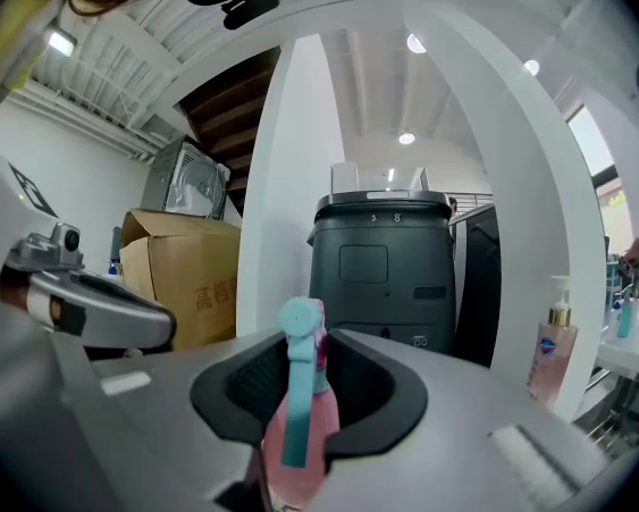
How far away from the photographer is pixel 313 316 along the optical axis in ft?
0.256

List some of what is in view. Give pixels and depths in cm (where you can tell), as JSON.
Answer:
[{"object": "soap pump bottle", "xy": [553, 350]}, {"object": "dark grey machine", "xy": [384, 265], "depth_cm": 53.0}]

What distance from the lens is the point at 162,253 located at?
1.381 ft

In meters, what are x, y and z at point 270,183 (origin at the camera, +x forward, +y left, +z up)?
(0.592, 0.181, 0.271)

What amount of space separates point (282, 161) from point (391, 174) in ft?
20.159

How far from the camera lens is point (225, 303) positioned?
64.6 centimetres

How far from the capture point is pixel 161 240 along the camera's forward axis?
415 mm

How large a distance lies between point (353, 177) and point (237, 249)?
1.357 metres

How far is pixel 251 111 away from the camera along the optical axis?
1.273 meters

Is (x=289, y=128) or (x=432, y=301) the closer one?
(x=432, y=301)

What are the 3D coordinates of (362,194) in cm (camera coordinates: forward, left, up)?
(50.4, -13.4, 18.8)

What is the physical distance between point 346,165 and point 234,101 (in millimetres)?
1350

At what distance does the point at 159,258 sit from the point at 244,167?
1.784m

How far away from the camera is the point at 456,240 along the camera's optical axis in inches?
29.31

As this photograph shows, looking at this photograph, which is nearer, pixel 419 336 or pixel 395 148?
pixel 419 336

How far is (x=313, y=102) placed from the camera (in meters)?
1.062

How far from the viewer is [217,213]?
129.0 centimetres

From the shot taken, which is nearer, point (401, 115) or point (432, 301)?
point (432, 301)
